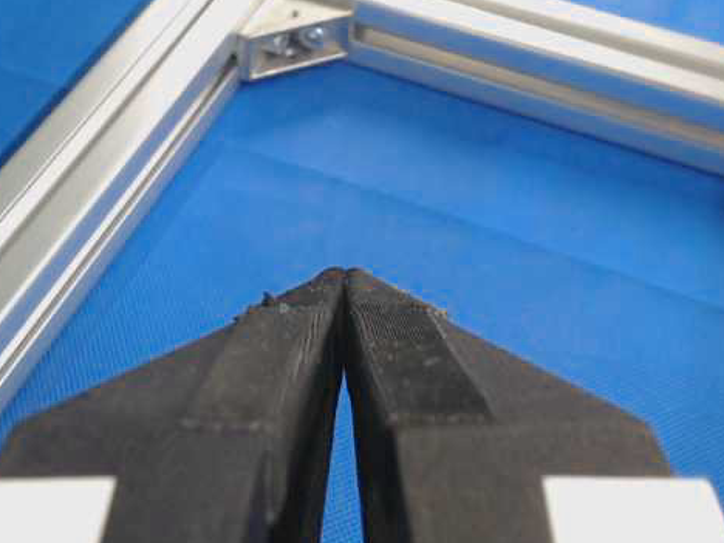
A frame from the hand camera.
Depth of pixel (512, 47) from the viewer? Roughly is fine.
In camera coordinates, pixel (512, 47) has a depth of 31 cm.

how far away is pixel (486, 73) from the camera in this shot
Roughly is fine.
The camera is separated from pixel (486, 73) by 32 cm.

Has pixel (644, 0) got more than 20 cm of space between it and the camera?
yes

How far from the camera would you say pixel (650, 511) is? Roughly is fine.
Seen from the camera, pixel (650, 511) lies at a depth of 7 cm.

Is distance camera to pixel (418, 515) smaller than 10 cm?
yes

